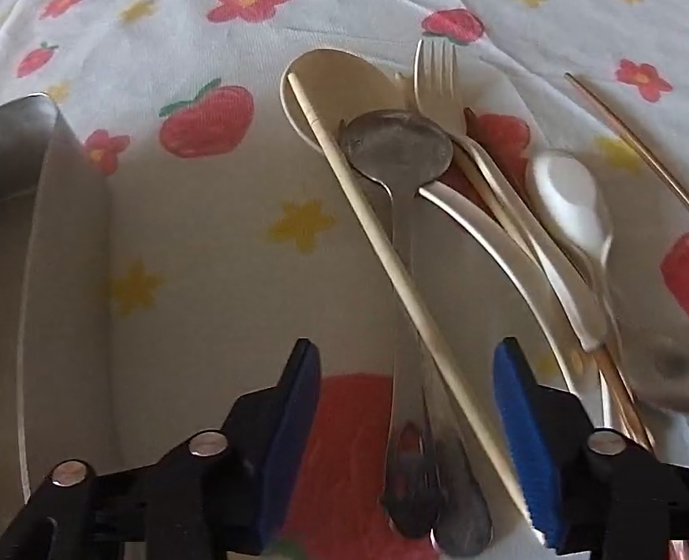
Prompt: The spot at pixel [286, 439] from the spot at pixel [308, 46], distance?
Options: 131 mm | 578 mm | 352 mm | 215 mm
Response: 215 mm

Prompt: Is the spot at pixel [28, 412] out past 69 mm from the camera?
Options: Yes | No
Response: Yes

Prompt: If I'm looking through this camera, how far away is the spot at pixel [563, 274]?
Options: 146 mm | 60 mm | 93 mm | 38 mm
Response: 146 mm

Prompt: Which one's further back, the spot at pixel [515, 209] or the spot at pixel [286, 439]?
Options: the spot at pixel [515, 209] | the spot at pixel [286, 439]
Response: the spot at pixel [515, 209]

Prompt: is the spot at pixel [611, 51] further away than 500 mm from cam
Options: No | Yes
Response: No

